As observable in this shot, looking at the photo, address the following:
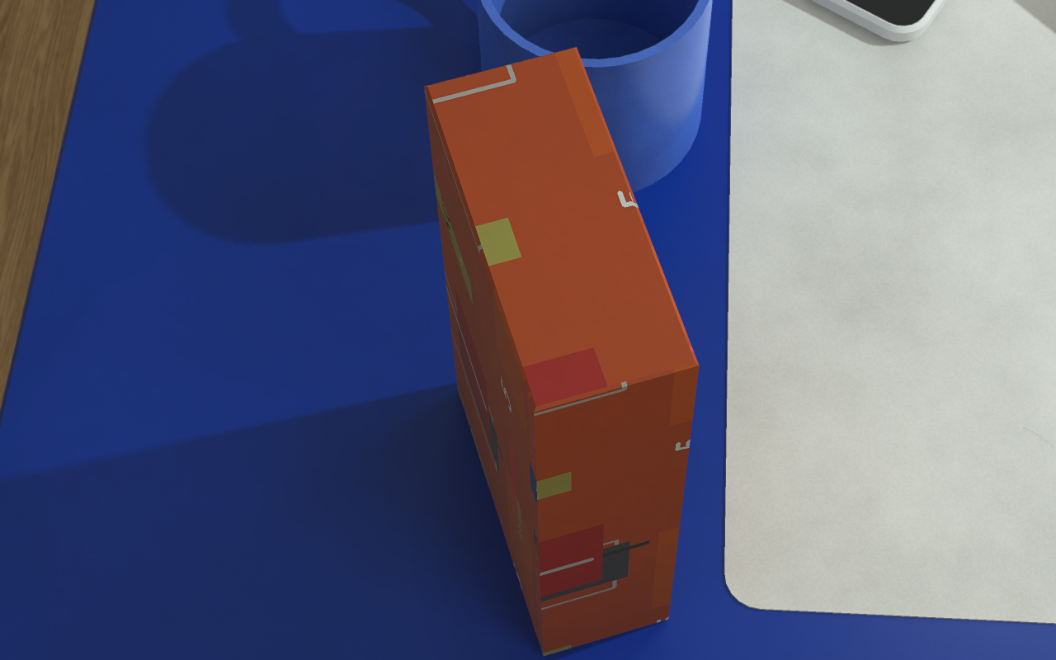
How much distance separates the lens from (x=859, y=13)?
712 millimetres

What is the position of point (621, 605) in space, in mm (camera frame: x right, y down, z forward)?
(27, 80, 594)

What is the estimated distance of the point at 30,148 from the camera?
1826 mm

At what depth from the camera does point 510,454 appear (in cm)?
54.3

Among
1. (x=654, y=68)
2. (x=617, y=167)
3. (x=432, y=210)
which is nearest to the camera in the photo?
(x=617, y=167)

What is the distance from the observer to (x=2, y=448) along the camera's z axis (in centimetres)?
64.8

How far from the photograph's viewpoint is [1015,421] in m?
0.645

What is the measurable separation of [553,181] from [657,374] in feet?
0.187

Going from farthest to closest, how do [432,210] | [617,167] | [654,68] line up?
[432,210] > [654,68] > [617,167]

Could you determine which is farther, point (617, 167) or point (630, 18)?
point (630, 18)

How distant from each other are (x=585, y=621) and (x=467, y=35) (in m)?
0.230

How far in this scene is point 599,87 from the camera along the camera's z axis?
630 mm

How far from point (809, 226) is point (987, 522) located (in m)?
0.117

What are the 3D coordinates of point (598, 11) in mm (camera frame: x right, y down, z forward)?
(25, -111, 714)

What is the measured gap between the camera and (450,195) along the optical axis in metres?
0.513

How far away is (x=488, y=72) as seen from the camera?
506mm

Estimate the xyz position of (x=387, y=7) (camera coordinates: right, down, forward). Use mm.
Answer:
(-50, -115, 727)

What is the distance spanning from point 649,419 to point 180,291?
0.240 m

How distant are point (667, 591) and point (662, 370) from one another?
0.145 meters

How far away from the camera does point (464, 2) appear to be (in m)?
0.727

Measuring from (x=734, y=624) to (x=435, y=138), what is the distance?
0.192 meters

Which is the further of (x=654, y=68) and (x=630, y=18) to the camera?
(x=630, y=18)

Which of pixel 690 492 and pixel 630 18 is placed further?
pixel 630 18
